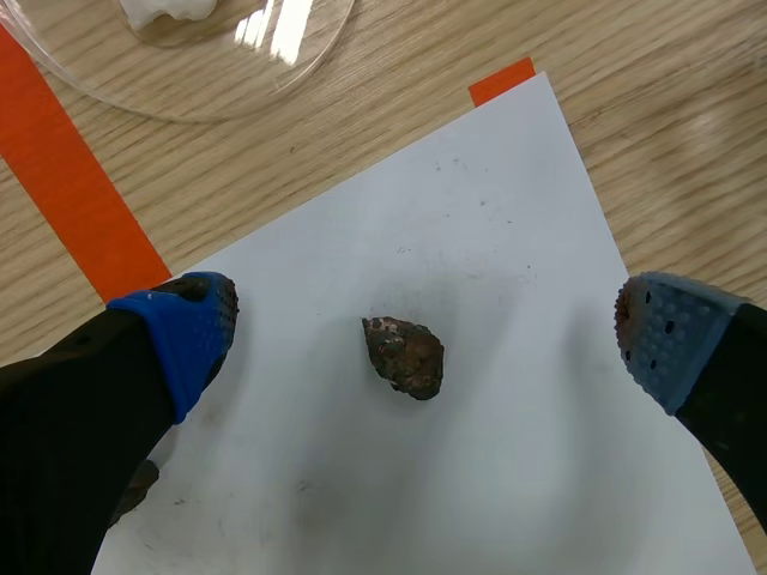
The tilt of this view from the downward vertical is 11°.
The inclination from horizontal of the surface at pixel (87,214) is 0°.
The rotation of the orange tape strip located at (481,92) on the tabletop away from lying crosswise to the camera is 27°.
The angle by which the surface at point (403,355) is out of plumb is 69°.
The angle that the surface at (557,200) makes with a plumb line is 90°.
